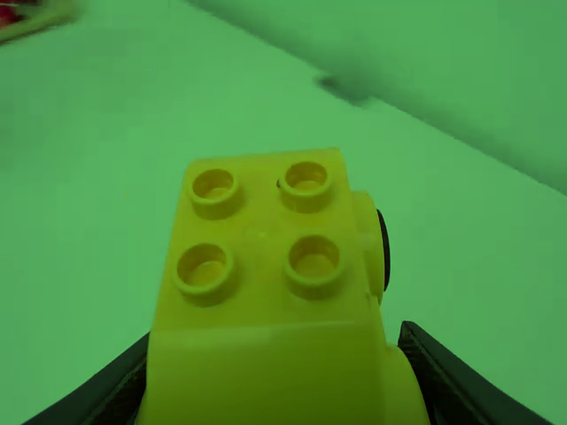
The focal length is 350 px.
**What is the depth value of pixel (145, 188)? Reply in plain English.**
About 306 millimetres from the camera.

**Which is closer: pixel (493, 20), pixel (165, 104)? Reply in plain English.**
Pixel (493, 20), it seems.

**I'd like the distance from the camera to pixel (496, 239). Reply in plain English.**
That's 291 millimetres.

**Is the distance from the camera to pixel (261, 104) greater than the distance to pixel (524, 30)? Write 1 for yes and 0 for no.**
1

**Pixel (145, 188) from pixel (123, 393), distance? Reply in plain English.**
Looks like 265 millimetres.

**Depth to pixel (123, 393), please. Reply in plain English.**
Around 64 millimetres.

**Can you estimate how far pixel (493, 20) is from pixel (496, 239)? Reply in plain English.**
~192 millimetres

